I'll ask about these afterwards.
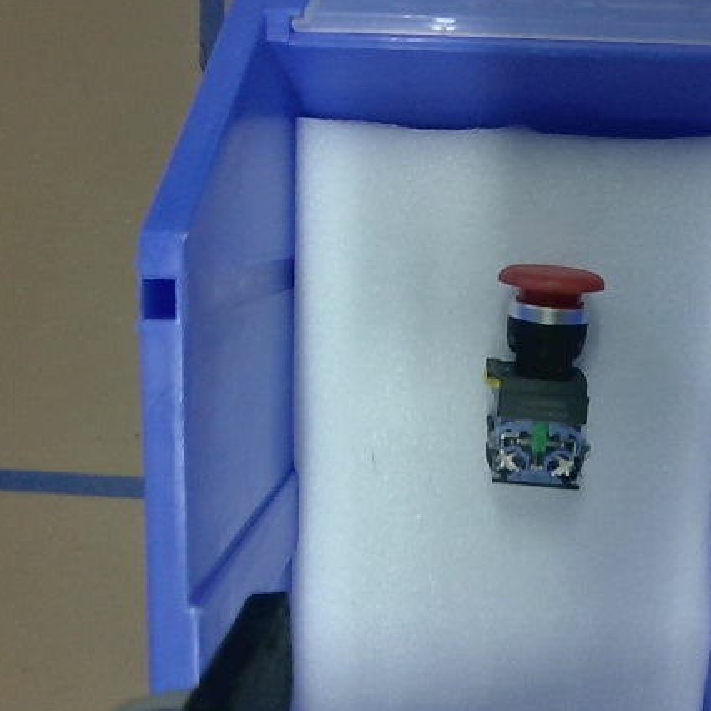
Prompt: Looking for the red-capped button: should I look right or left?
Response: right

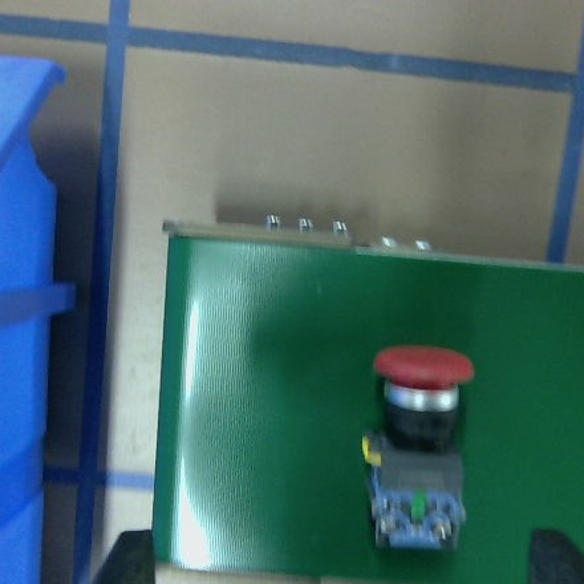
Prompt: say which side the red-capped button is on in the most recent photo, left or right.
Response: right

